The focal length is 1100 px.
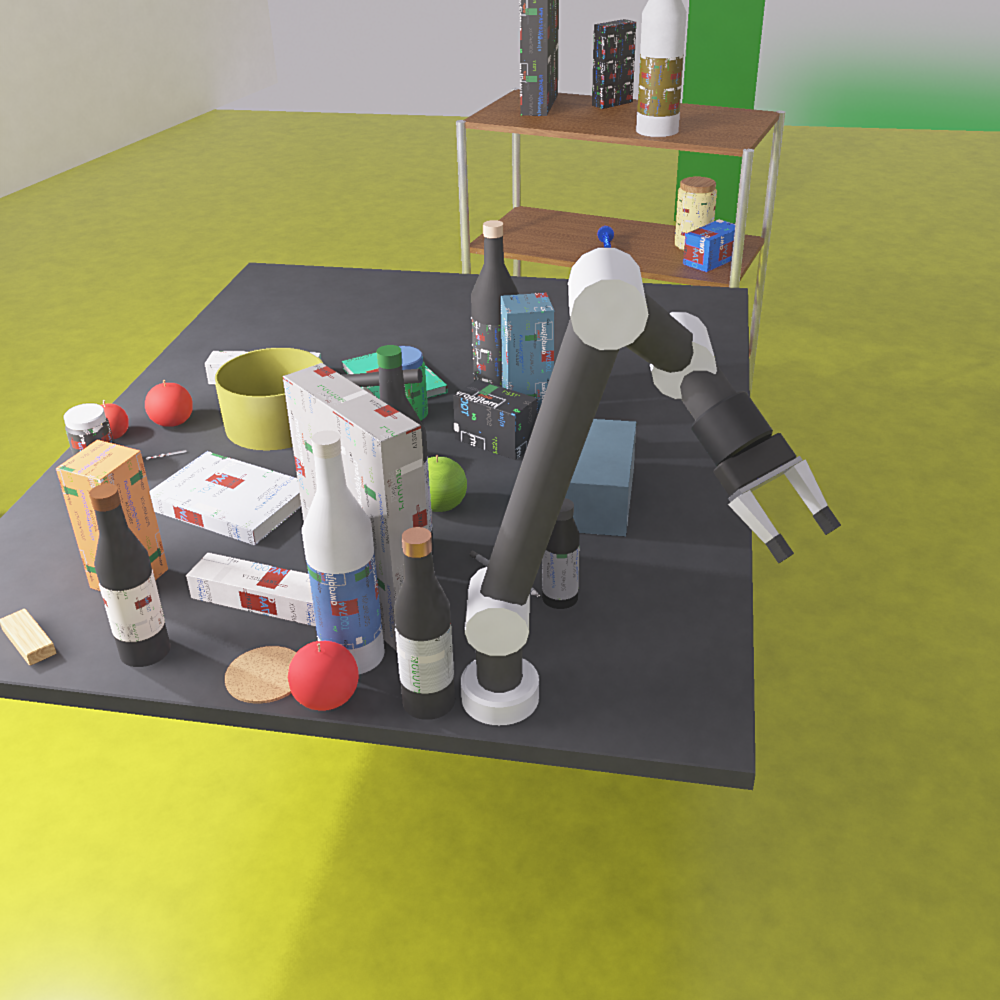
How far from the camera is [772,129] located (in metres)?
5.426

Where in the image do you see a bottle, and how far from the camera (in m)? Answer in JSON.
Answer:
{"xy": [562, 561], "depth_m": 1.342}

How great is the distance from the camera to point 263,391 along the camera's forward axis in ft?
6.027

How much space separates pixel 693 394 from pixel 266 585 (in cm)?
58.6

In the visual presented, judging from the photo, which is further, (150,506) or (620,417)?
(620,417)

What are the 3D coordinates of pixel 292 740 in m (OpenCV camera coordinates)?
(-0.392, 0.454, 2.080)

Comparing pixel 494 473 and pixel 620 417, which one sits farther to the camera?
pixel 620 417

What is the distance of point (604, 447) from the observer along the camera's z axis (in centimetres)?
154.9

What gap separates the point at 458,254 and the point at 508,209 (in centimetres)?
52.5

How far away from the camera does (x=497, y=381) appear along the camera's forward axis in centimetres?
178.8

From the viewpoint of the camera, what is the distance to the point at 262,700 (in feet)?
4.110

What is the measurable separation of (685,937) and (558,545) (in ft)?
2.521

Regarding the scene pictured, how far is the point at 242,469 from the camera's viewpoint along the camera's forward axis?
1627 millimetres

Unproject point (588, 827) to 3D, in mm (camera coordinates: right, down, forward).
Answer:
(152, 564, 1897)

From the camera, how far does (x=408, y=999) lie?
5.378 feet

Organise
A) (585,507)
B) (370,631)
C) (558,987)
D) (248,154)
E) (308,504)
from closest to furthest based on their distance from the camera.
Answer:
1. (370,631)
2. (308,504)
3. (585,507)
4. (558,987)
5. (248,154)

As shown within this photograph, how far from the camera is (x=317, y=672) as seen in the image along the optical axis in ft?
3.940

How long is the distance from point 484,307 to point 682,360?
0.660 metres
